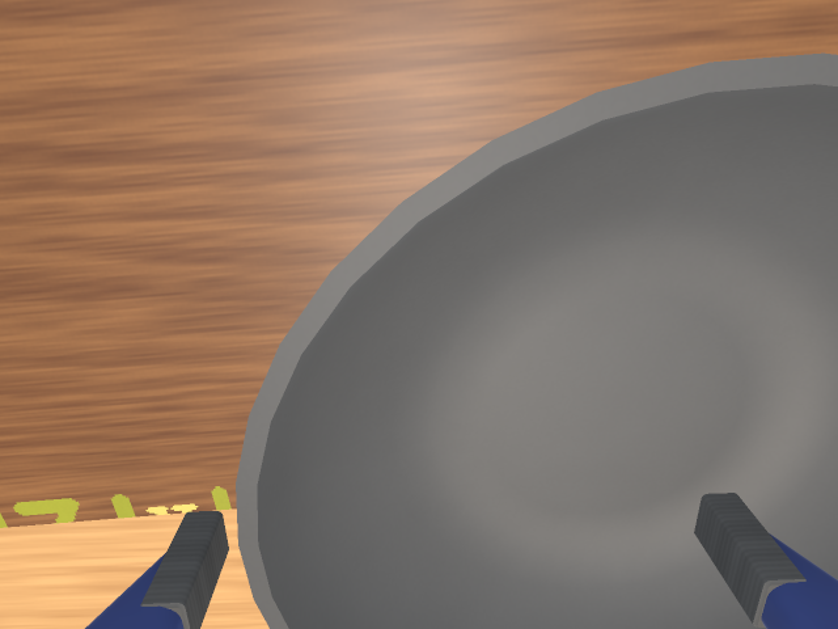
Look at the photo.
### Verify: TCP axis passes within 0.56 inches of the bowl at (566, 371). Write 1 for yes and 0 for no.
0

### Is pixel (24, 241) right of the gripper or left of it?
left

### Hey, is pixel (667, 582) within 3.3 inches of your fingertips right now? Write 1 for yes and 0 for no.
1

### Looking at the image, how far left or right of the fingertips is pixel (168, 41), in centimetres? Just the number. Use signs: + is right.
-4.8

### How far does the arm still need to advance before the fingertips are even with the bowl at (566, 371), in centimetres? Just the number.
0.9

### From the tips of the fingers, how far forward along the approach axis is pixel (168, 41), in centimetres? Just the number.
1.0

